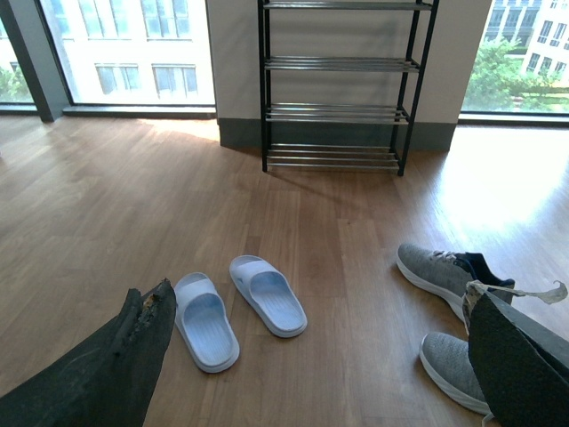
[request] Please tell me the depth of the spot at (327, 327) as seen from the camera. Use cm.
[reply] 70.5 cm
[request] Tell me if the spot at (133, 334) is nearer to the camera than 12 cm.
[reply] Yes
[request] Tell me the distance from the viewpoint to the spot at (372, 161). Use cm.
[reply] 132.6 cm
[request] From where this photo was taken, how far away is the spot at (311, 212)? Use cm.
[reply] 103.1 cm
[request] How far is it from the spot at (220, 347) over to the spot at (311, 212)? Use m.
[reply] 0.507 m
